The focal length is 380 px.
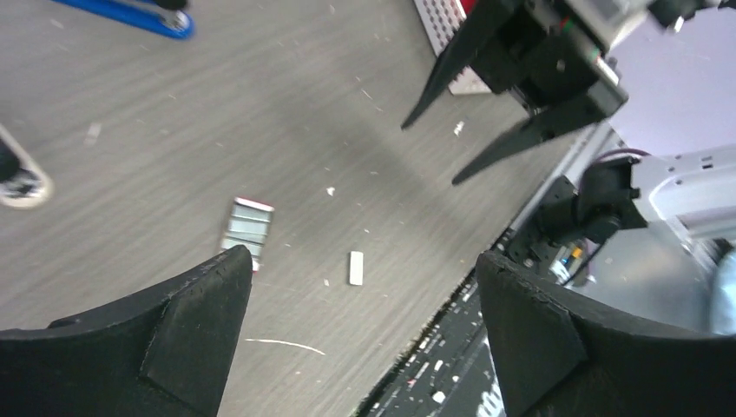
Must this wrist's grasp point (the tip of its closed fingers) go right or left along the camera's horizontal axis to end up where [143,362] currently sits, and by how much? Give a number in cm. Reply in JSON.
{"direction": "left", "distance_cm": 4.4}

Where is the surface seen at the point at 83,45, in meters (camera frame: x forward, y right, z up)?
(0.377, -0.289, 0.168)

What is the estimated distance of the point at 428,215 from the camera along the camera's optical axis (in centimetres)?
48.8

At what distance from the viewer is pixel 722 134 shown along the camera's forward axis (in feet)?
2.01

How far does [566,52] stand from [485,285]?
16.8 cm

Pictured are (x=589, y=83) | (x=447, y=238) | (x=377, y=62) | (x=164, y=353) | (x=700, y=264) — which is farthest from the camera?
(x=700, y=264)

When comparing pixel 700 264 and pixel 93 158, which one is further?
pixel 700 264

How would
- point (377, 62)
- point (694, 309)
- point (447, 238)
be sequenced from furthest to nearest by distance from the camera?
point (694, 309)
point (377, 62)
point (447, 238)

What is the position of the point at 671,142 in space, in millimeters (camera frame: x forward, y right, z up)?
(669, 548, 123)

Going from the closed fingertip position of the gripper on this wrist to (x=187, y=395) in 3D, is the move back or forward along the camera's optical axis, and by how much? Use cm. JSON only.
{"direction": "back", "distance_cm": 5.3}

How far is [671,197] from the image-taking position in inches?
15.67

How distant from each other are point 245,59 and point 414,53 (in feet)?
0.84

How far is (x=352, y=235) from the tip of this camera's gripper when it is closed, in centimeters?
28.7

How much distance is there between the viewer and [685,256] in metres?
0.70

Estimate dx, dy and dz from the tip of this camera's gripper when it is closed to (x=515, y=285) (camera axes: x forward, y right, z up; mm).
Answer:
(-41, 45, -4)

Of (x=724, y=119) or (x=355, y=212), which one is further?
(x=724, y=119)

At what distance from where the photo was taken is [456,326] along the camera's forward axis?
45.5 cm

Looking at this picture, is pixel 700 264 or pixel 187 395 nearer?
pixel 187 395

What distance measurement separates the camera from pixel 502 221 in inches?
21.18

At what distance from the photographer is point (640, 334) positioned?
0.205 feet

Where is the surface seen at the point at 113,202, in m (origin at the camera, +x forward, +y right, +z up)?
(0.347, -0.237, 0.008)

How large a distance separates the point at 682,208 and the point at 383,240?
0.33 meters

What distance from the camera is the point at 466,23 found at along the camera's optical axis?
238 mm

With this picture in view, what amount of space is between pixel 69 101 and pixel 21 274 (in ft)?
0.55

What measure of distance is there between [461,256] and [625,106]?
47.3cm

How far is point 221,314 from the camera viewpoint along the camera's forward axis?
11.7 centimetres

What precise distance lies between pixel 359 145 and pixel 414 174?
8.3cm
